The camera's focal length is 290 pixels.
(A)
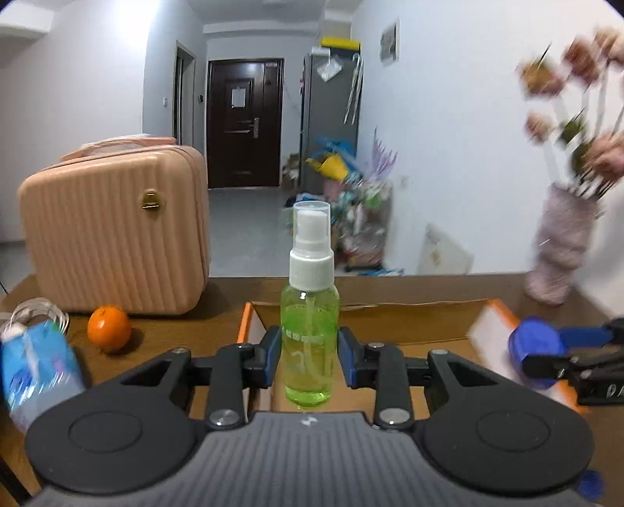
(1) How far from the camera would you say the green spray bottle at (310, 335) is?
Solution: Roughly 0.13 m.
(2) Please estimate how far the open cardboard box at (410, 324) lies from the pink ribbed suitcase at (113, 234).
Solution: Somewhere around 0.40 m.
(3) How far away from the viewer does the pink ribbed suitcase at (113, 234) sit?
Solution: The camera is 0.31 m from the pink ribbed suitcase at (113, 234).
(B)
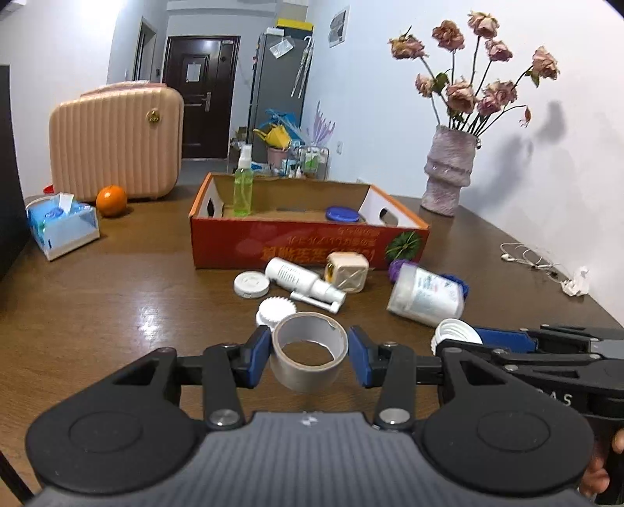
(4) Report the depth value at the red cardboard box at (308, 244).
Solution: The depth is 0.36 m.
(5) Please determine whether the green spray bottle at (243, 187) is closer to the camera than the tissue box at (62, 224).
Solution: No
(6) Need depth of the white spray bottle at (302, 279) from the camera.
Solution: Its depth is about 0.32 m.
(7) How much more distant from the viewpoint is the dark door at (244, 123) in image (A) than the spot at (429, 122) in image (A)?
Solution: 2.70 m behind.
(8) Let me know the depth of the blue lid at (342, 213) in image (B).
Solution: It's about 0.56 m away.
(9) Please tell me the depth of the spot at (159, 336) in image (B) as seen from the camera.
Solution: 0.24 m.
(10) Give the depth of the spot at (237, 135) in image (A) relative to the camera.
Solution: Close to 4.12 m.
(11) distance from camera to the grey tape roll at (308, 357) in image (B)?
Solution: It's about 0.25 m away.
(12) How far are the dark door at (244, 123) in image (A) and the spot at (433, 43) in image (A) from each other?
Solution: Somewhere around 3.49 m.
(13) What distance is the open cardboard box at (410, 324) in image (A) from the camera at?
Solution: About 0.35 m.
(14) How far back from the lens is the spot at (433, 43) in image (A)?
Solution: The depth is 1.14 m.
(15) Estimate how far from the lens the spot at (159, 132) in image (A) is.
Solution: That's 2.40 m.
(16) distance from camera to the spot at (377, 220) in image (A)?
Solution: Approximately 2.01 m.
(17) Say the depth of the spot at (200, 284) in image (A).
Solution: Looks like 0.39 m.
